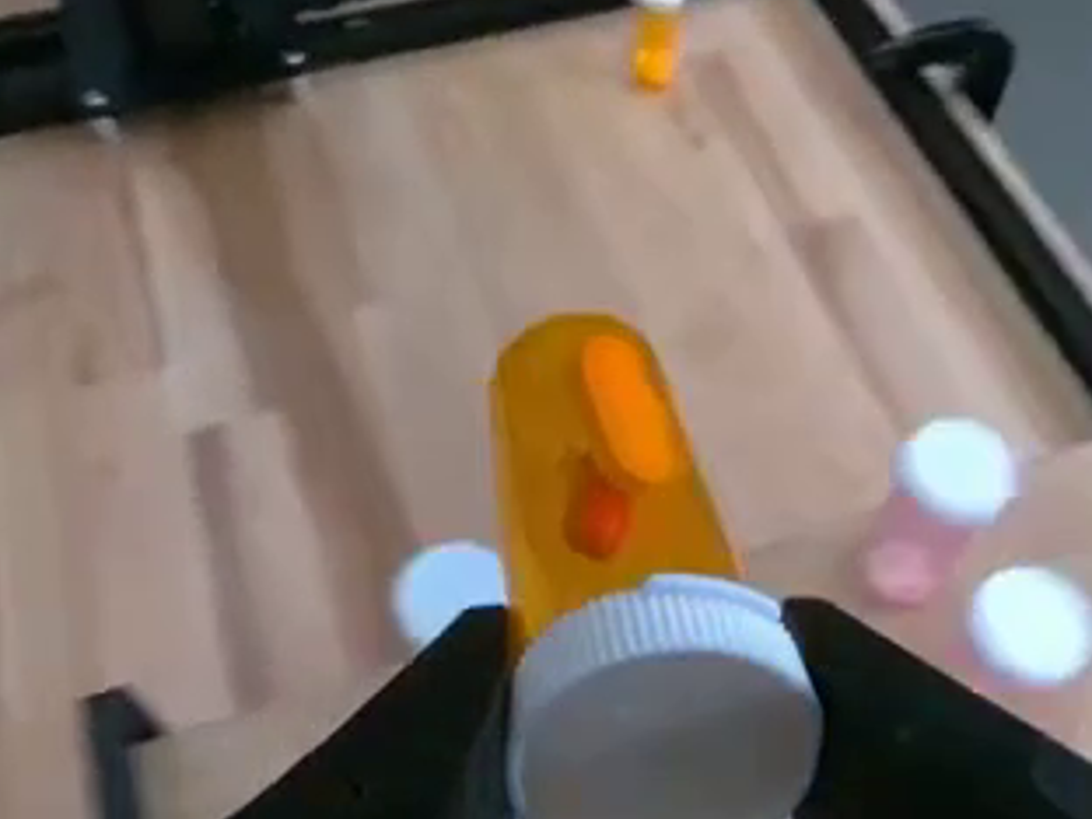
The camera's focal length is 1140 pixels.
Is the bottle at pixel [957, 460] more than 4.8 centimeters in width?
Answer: no
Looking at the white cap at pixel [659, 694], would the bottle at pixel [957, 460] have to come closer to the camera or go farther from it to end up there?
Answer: closer
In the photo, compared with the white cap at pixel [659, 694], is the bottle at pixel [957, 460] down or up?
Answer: up
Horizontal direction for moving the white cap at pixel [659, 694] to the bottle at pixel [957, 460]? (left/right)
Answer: right
